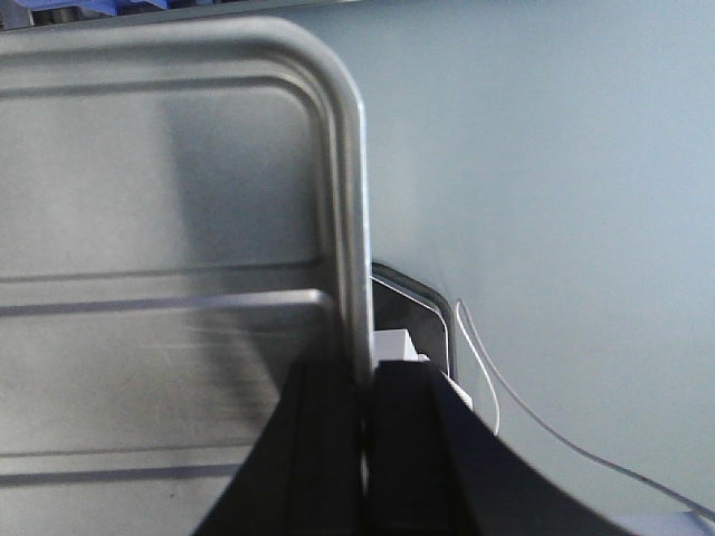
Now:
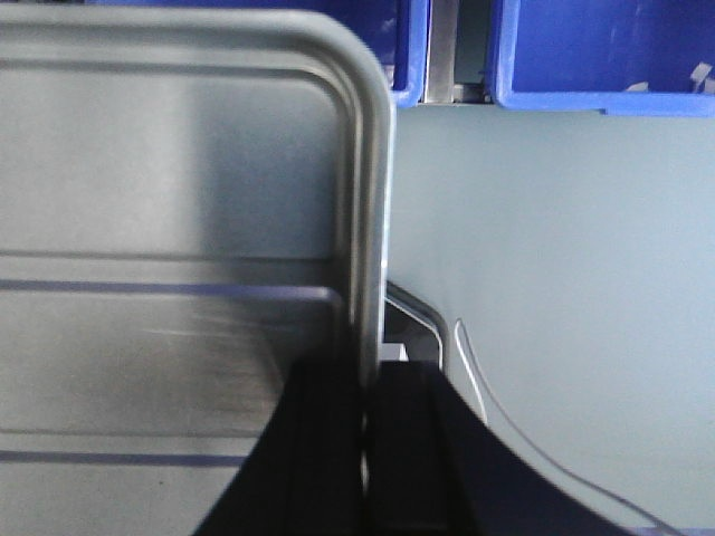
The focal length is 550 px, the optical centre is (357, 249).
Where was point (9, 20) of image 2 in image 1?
out of view
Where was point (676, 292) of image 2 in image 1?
[677, 248]
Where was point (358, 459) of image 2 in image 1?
on the gripper
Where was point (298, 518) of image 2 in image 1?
on the gripper
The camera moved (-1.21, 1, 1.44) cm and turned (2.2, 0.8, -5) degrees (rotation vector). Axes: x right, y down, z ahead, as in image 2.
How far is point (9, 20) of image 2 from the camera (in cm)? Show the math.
Same point in image 1: out of view, so can't triangulate
Estimated depth ≈ 10.3 cm
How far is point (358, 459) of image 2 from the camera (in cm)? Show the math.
Same point in image 1: it moves with the camera, so can't triangulate
Estimated depth ≈ 8.5 cm
